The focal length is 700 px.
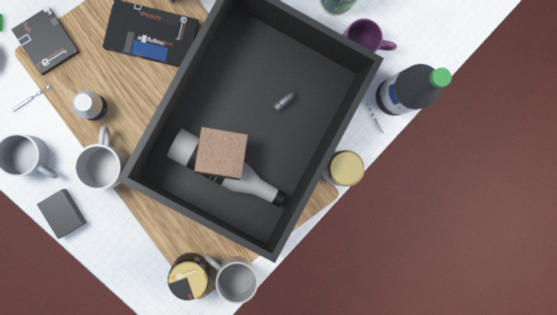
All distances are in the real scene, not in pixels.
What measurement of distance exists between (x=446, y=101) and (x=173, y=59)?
4.075 feet

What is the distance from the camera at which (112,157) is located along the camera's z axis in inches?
52.20

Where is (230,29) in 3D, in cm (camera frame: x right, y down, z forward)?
(-9.4, -24.9, 134.9)

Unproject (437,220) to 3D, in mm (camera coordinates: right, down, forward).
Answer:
(522, 206, 2288)

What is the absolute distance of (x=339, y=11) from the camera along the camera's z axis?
4.356 ft

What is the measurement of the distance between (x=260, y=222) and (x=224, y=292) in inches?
5.86

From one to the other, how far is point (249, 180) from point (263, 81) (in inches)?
7.91

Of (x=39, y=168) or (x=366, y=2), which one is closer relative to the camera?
(x=39, y=168)

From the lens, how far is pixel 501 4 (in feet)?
4.581

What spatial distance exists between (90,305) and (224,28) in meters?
1.212

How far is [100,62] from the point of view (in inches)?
52.40

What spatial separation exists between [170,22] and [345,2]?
331mm

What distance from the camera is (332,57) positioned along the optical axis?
133.8cm

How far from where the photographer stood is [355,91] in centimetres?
124.4

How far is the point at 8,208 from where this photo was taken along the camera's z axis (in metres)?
2.180

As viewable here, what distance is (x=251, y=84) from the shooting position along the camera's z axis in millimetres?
1350

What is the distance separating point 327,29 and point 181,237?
1.586 feet

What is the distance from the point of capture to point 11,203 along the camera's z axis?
7.154 feet

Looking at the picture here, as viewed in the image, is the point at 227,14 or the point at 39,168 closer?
the point at 39,168

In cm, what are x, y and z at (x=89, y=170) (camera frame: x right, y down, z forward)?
(-36.0, 2.4, 132.2)
